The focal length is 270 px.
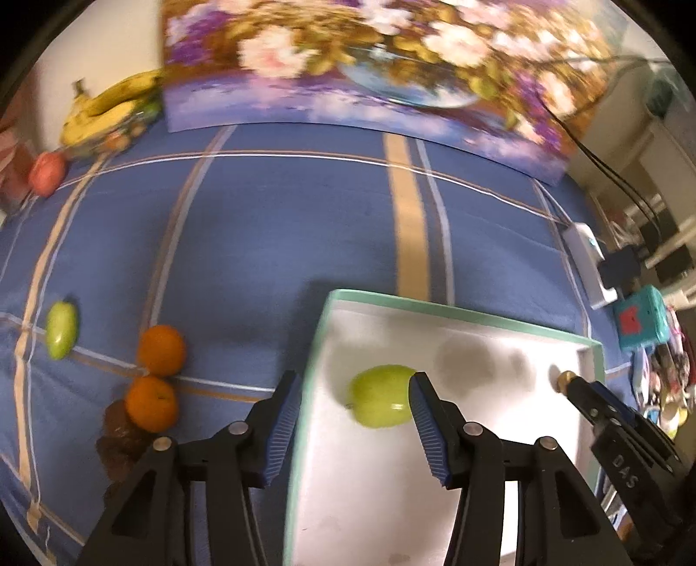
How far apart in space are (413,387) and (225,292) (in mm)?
147

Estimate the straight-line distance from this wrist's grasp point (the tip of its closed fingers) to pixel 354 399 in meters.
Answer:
0.025

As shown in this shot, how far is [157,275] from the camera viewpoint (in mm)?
176

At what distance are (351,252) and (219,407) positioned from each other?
150 mm

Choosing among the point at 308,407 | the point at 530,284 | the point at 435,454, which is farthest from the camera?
the point at 530,284

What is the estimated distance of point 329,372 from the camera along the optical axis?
0.568 ft

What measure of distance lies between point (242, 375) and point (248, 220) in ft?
0.409

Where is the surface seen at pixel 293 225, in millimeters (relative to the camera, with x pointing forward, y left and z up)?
(207, 47, 66)

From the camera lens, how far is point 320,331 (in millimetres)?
157

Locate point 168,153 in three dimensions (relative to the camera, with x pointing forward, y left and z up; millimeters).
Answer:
(223, 217, 180)

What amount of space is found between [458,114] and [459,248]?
0.612 ft

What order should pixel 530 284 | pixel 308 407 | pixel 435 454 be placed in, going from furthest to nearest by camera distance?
pixel 530 284 → pixel 308 407 → pixel 435 454

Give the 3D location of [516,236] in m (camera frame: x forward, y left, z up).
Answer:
(0.248, -0.181, 0.077)

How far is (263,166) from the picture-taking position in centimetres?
22.7

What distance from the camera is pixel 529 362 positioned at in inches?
7.90

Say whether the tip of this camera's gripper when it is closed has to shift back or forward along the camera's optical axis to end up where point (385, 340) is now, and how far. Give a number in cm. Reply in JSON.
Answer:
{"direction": "forward", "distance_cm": 5.7}

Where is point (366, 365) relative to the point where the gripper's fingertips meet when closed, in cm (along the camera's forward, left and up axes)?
(4.9, -1.0, -0.6)

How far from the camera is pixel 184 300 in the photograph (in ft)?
0.574

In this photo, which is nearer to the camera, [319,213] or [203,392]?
[203,392]

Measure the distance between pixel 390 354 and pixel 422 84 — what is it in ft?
0.953

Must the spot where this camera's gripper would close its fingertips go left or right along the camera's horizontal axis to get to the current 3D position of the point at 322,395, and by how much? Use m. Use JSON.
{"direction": "left", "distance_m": 0.019}

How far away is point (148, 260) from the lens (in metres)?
0.179

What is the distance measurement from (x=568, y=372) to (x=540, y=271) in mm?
114

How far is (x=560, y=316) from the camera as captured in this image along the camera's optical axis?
222mm

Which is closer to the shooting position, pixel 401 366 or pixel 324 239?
pixel 401 366

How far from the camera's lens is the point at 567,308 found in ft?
0.749
